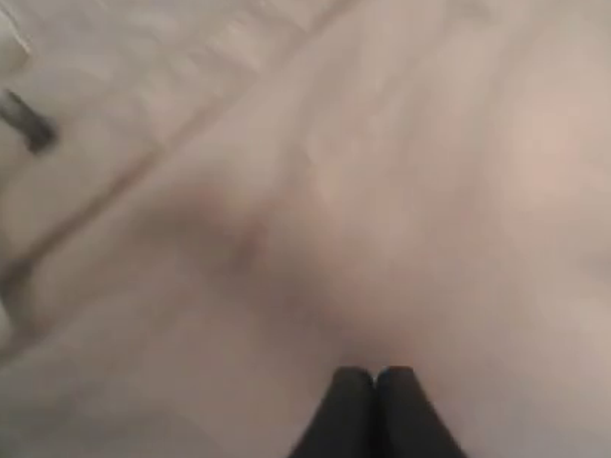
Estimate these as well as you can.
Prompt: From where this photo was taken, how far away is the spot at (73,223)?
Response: 30.9 centimetres

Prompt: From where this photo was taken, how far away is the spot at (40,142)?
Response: 31.8 centimetres

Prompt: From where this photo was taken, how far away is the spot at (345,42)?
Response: 31.7 centimetres

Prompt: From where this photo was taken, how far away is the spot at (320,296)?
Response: 31.2 centimetres

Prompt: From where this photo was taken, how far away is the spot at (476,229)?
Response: 30.9 centimetres

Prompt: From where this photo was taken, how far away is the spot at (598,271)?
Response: 29.0 centimetres

